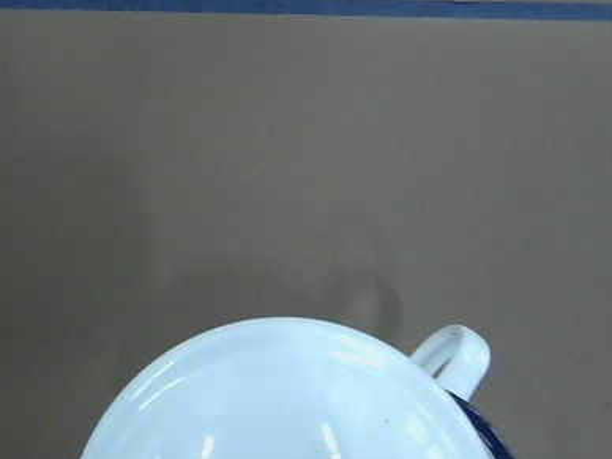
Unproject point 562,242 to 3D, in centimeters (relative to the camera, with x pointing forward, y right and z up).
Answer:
(39.5, 13.3, -0.6)

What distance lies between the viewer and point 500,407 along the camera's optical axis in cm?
38.8

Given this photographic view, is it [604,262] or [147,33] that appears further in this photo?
[604,262]

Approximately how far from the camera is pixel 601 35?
403mm

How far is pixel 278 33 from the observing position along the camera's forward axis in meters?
0.38

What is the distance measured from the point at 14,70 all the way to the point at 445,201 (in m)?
0.23

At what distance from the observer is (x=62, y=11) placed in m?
0.36

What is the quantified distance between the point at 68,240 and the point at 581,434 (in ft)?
0.92

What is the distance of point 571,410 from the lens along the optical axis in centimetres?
39.2

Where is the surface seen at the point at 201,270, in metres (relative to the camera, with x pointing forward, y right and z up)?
(0.370, -0.053, -0.021)

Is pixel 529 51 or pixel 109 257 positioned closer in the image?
pixel 109 257

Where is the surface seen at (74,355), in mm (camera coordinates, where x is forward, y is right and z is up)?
(361, -115, -63)

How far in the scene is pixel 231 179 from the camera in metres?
0.37

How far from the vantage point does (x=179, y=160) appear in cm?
37.1

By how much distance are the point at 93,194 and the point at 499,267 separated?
21.2 cm

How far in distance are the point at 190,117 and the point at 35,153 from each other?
0.08 meters

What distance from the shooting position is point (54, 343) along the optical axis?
36.0 cm

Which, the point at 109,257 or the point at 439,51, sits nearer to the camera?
the point at 109,257

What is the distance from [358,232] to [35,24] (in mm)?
199

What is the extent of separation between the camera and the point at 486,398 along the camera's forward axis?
387 millimetres

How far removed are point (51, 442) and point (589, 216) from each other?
0.977 feet
